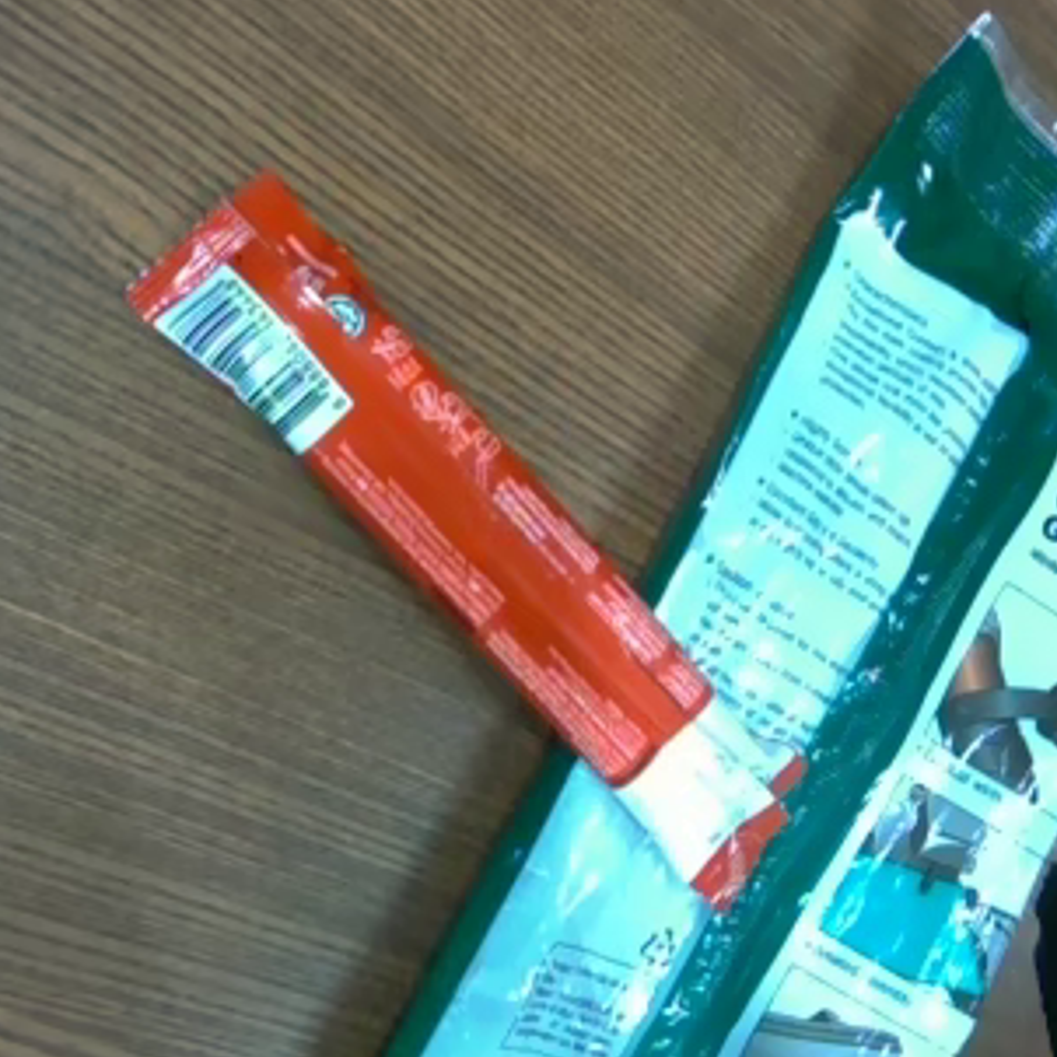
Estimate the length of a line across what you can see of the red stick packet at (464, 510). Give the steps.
True size ≈ 16.0 cm
Edges: (194, 231), (773, 830)
Apparent size = √((773 − 194)² + (830 − 231)²) = 833 px
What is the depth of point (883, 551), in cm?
23.5
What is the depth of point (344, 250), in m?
0.201
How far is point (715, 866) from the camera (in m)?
0.227
